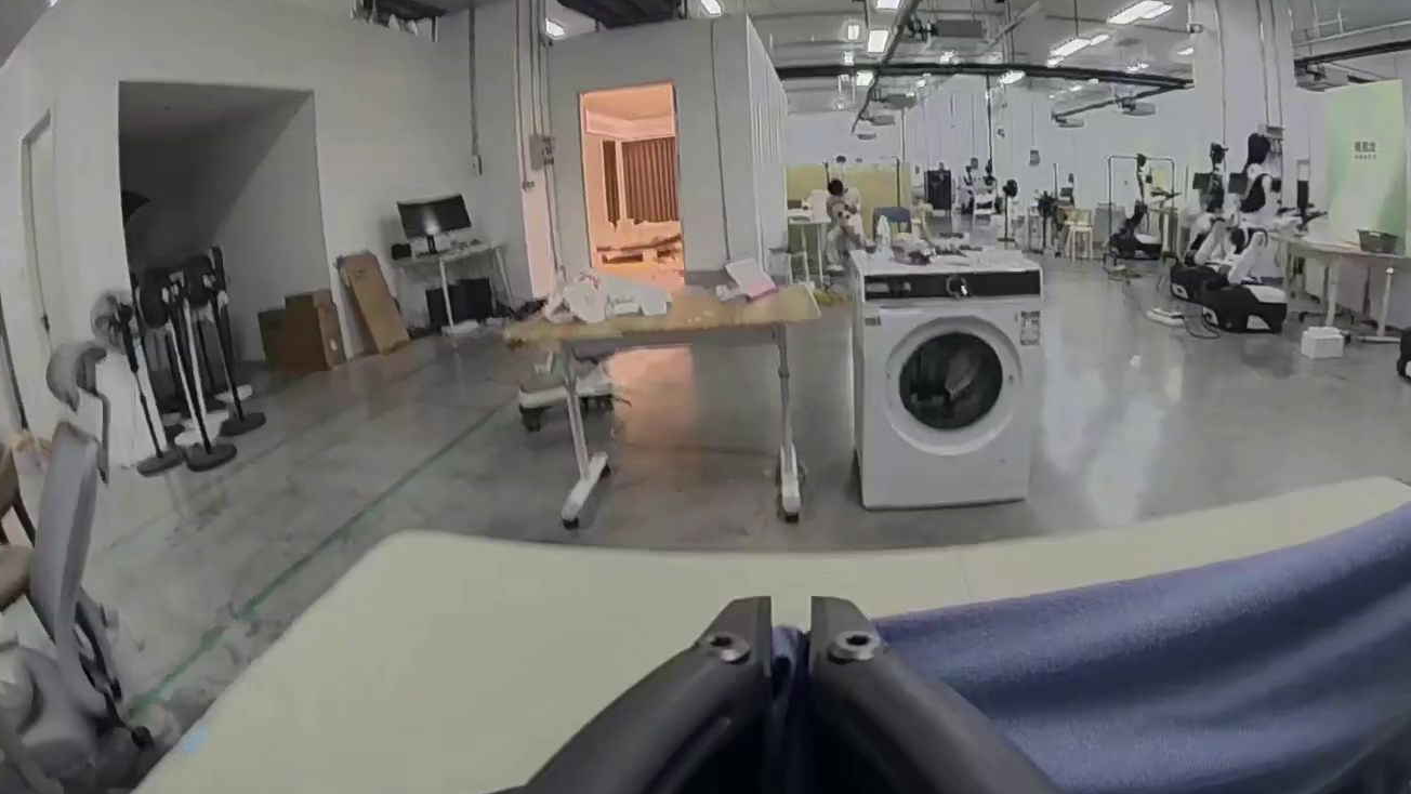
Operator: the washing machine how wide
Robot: 62cm.
